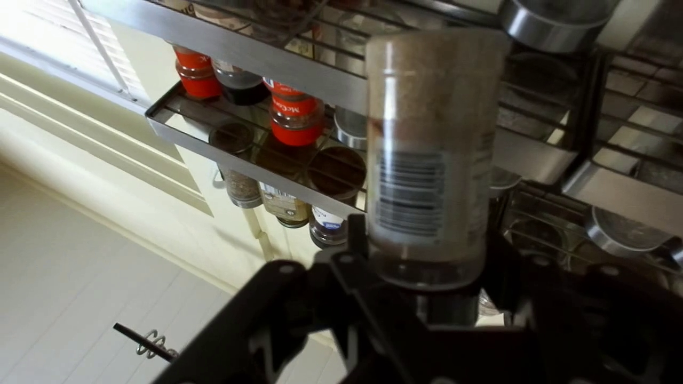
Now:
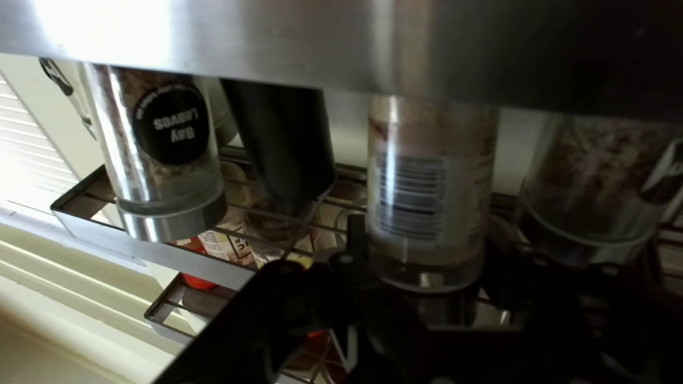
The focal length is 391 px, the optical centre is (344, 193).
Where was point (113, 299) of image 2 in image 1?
[100, 133]
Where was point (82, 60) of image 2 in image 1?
out of view
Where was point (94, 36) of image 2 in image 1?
out of view
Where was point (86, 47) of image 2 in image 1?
out of view
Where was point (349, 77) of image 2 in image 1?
out of view
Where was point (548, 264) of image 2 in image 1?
on the gripper
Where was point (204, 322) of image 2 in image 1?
[200, 129]
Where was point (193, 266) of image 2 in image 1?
[204, 39]
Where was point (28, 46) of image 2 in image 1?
out of view
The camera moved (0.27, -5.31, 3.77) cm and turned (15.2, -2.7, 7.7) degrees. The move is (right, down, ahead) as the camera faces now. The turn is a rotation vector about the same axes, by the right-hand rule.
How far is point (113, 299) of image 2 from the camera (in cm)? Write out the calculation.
In image 1: (100, 133)
Lens distortion: small
Without the rotation = (100, 133) rotated by (-15.2, 2.7, -7.7) degrees = (125, 269)
Disparity in y = 269 − 299 = -30 px
Pixels from centre = 269 − 193 = 76 px
Depth = (focal length × move down − pixels from centre × move ahead) / disparity = (391 × (-5.31) − 76 × 3.77) / (-30) = (-2076.21 − 286.52) / (-30) = -2362.73 / (-30) = 78.8 cm
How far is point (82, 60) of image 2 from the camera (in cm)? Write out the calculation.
In image 1: out of view, so can't triangulate
Estimated depth ≈ 12.5 cm
